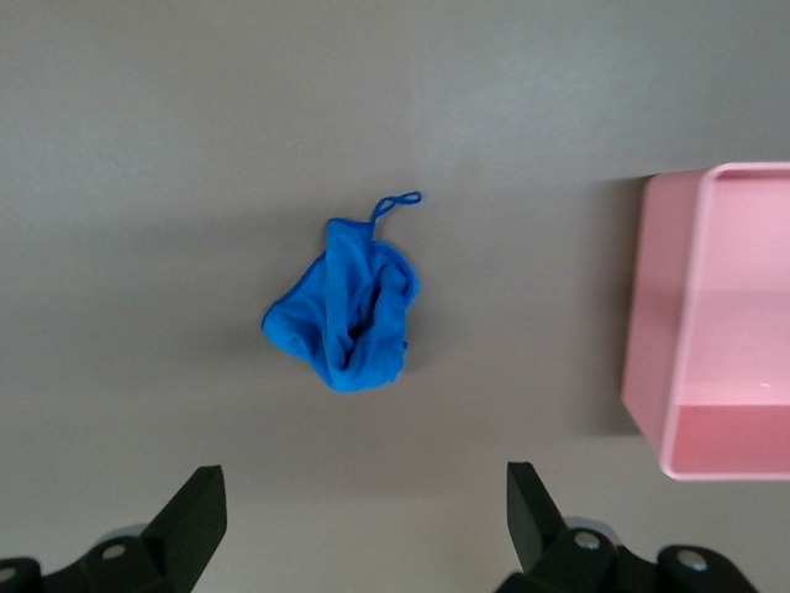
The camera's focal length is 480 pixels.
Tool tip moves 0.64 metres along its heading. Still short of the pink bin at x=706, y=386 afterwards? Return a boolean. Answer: False
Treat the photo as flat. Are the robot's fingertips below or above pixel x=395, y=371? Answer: Below
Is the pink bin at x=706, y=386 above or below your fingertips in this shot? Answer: Above
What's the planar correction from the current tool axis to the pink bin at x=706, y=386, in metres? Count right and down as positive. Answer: [+0.312, +0.059]
